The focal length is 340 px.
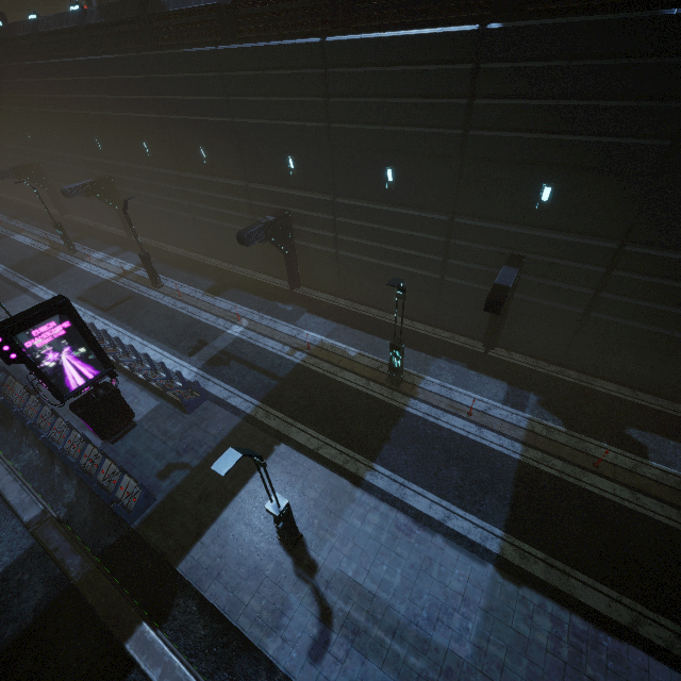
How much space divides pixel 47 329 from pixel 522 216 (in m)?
17.0

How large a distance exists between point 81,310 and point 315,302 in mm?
14713

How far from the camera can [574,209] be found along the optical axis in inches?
475

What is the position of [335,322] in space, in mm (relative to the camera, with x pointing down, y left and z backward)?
(-980, 267, -19000)

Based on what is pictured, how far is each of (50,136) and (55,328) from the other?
28746 millimetres

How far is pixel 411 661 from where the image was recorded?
848cm

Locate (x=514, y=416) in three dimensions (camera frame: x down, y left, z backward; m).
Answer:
(3.07, -7.03, -13.75)

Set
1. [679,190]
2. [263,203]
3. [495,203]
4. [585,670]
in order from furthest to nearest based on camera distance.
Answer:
[263,203]
[495,203]
[679,190]
[585,670]

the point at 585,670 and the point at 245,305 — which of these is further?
the point at 245,305

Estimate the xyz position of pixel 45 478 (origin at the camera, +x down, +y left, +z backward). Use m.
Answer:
(5.54, 11.88, -13.70)

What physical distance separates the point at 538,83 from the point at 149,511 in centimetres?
1874

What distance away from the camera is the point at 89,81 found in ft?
71.1

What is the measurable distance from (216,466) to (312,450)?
685 centimetres

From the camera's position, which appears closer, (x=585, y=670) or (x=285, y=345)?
(x=585, y=670)

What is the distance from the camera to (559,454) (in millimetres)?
12383

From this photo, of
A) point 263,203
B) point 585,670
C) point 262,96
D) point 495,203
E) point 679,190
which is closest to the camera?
point 585,670

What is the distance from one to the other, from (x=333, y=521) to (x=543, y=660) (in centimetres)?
618

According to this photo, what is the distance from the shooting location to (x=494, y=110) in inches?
453

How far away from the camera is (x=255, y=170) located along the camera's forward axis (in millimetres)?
18828

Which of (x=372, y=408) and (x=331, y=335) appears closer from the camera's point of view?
(x=372, y=408)

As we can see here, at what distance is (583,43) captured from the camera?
956cm

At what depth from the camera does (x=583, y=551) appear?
10.1m

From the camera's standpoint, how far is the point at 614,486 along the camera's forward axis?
11453mm
